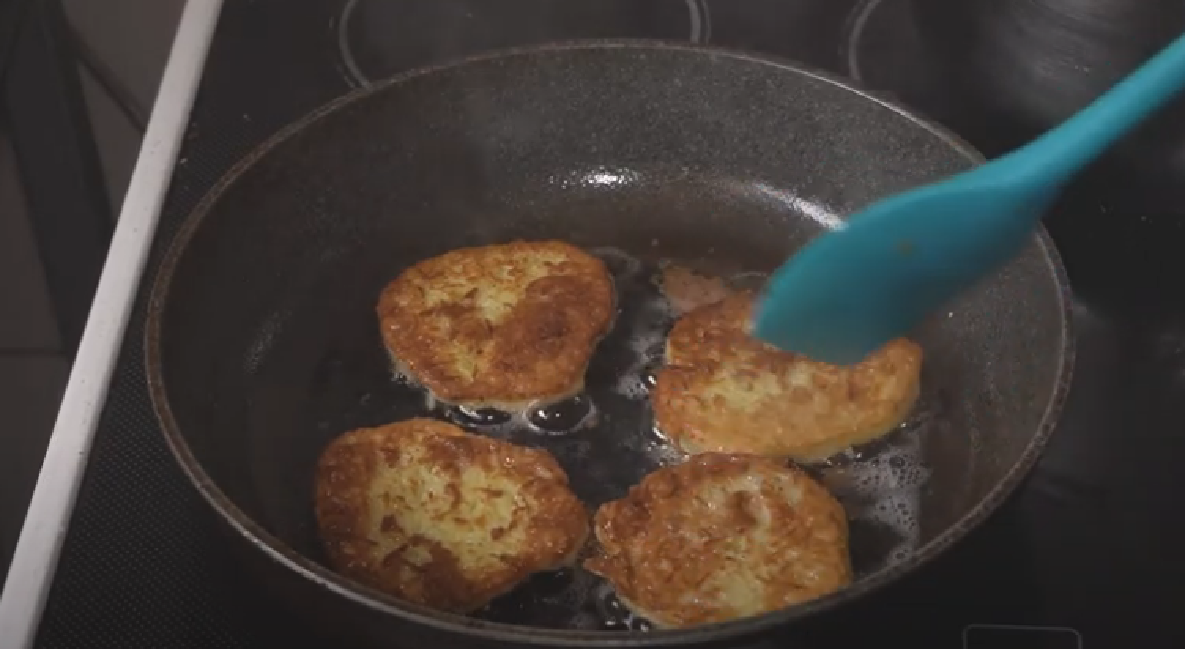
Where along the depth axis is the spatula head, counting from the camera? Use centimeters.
48.6

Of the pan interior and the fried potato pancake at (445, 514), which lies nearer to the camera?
fried potato pancake

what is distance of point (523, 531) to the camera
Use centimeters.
50.8

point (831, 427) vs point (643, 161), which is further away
point (643, 161)

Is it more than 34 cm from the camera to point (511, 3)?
yes

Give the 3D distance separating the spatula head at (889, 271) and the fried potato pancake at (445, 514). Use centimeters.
13.9

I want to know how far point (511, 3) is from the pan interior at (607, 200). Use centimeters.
9.6

